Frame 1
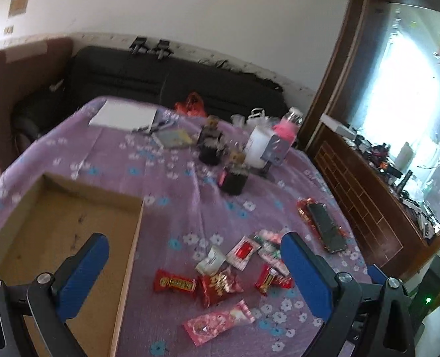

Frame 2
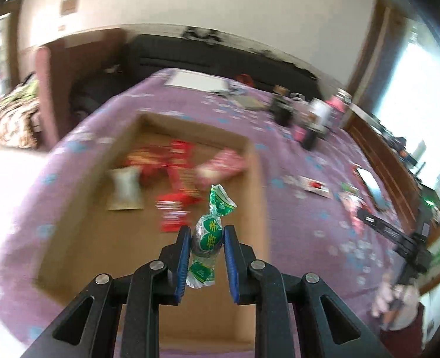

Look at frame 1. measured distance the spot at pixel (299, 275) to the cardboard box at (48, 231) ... 33 cm
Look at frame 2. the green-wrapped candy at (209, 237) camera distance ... 11 cm
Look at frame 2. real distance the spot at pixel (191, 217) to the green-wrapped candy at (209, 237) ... 10 cm
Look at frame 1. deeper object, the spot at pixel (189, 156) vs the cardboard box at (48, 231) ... the spot at pixel (189, 156)
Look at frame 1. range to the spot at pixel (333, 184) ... 118 cm
